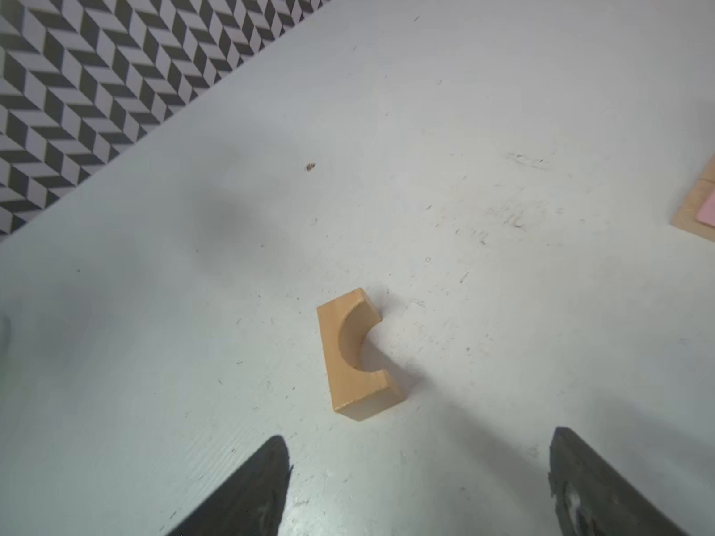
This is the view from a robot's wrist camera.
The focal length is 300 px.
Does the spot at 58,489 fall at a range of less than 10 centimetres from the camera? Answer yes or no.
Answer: No.
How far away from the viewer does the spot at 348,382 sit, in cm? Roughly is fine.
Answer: It's 15 centimetres away.
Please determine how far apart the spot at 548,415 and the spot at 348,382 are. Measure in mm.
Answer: Close to 99 millimetres.
